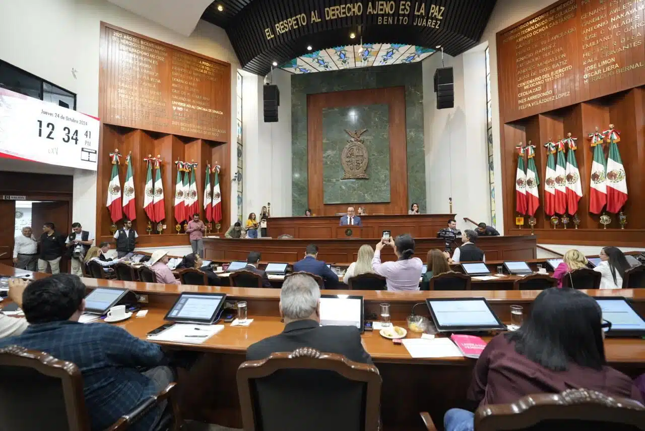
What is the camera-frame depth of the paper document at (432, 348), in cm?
150.7
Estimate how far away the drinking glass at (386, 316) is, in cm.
183.3
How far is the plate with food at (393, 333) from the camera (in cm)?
168.0
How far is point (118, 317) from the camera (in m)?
2.066
